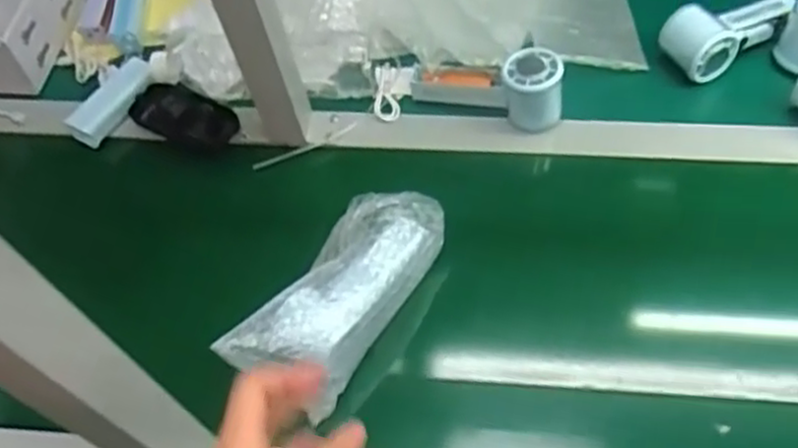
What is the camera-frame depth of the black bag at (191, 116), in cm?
72.9
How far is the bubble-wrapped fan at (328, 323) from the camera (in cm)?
58.4
